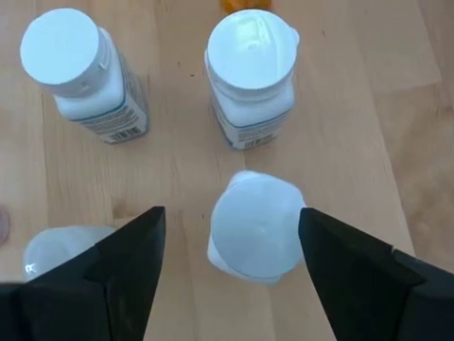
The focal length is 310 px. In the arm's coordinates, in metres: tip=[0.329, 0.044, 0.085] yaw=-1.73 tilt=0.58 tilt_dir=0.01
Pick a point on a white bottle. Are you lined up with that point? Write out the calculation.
White bottle: at (253, 227)
Spot straight below the gripper: (233, 224)
Gap right in the image ≈ 0.008 m
Gap up in the image ≈ -0.002 m
Image right, in the arm's axes = (cos(yaw), sin(yaw)) = (cos(-1.73), sin(-1.73)) = (-0.159, -0.987)
Image up, in the arm's axes = (-sin(yaw), cos(yaw)) = (0.987, -0.159)
Move = gap right * image right + gap up * image up = 0.008 * (-0.159, -0.987) + (-0.002) * (0.987, -0.159) = (-0.003, -0.008) m
New position = tip + move = (0.329, 0.044) + (-0.003, -0.008) = (0.326, 0.036) m
Length of the move = sqrt((-0.003)^2 + (-0.008)^2) = 0.009 m
Lined up (within 0.02 m)? 0.009 < 0.02, so yes
